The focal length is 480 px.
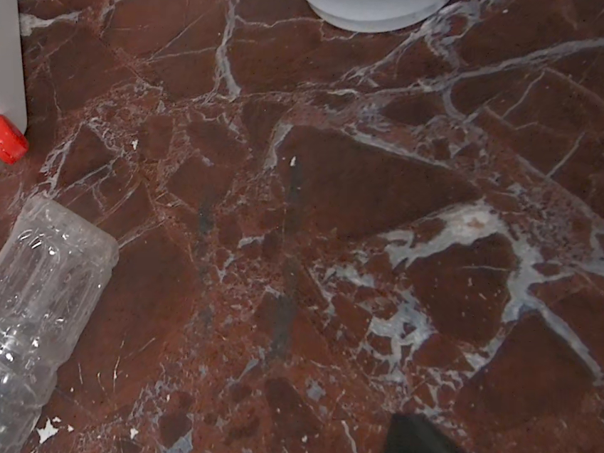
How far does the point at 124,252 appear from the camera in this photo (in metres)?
0.277

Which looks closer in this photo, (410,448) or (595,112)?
(410,448)

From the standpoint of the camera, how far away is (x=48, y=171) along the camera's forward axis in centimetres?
29.9

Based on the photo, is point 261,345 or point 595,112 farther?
point 595,112

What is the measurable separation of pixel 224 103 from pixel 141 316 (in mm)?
132

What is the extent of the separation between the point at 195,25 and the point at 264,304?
0.185 meters

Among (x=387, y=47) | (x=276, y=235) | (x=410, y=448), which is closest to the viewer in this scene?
(x=410, y=448)

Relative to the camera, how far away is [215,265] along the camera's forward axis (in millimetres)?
269

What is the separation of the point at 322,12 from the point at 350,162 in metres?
0.088

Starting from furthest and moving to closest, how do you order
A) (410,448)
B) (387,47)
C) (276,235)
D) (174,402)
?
(387,47), (276,235), (174,402), (410,448)

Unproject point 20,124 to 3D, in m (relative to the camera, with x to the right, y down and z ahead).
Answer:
(-0.194, -0.065, 0.296)

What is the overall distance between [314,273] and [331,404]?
56mm

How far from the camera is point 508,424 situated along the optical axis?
24.1cm

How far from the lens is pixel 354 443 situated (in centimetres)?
24.1

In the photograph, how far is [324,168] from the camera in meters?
0.280

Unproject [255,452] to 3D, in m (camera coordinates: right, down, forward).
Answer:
(-0.024, 0.097, 0.242)

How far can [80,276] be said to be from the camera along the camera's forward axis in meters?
0.229

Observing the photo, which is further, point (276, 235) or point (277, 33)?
point (277, 33)

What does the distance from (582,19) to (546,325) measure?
0.148m

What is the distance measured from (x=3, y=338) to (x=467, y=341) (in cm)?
21.0

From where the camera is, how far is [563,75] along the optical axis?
28.3 cm

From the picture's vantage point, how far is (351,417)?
24.5cm

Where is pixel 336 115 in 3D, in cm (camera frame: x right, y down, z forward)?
(1.8, -5.9, 28.9)
